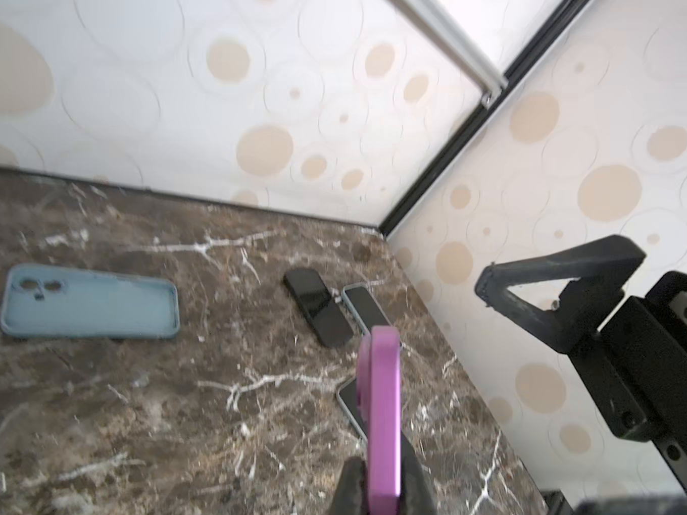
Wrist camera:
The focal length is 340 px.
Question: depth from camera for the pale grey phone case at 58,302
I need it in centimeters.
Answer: About 35.4 centimeters.

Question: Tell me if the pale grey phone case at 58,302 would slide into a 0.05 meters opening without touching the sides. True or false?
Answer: False

